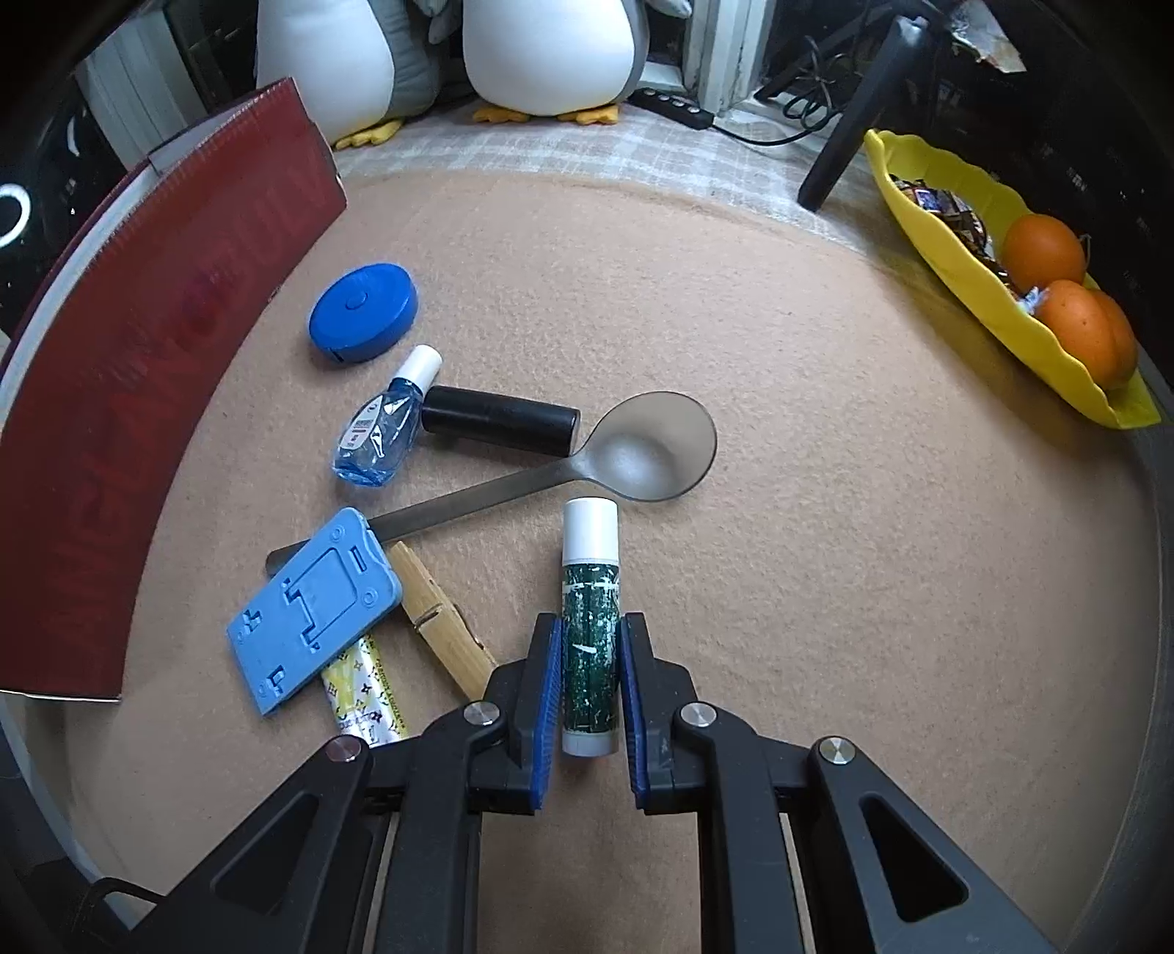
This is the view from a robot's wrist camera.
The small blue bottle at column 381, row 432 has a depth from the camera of 13cm.
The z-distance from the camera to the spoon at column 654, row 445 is 14cm.
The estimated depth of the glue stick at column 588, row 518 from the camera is 12cm.
